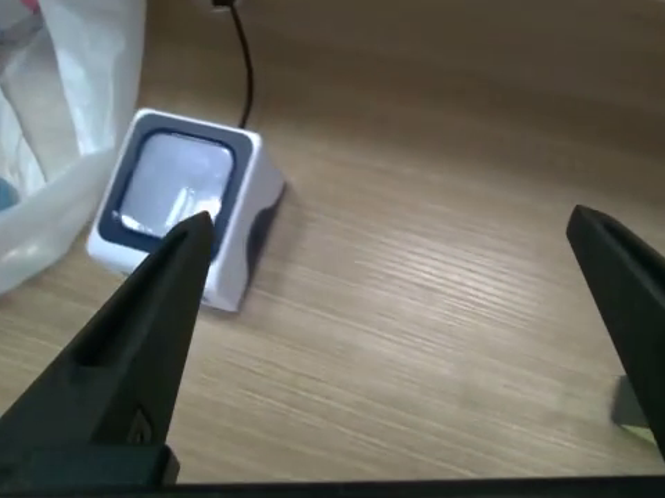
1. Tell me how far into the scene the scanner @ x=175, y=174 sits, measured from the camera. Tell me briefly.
28.8 cm from the camera.
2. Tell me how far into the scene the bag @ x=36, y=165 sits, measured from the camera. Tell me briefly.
37.2 cm from the camera.
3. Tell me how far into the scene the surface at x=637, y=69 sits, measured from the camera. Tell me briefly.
35.8 cm from the camera.
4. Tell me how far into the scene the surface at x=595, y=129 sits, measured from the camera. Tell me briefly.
34.2 cm from the camera.
